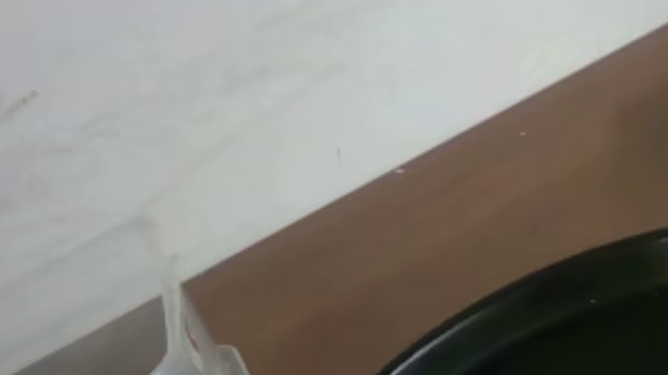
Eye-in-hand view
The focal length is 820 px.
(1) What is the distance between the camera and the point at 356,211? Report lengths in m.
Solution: The camera is 0.62 meters from the point at 356,211.
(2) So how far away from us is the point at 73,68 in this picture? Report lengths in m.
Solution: Around 0.59 meters.
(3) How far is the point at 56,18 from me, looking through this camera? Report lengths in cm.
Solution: Its depth is about 58 centimeters.
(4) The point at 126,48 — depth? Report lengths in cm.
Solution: 59 centimeters from the camera.
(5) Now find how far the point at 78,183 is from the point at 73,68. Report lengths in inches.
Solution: Estimated: 3 inches.
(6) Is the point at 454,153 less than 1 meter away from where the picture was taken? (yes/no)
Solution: Yes
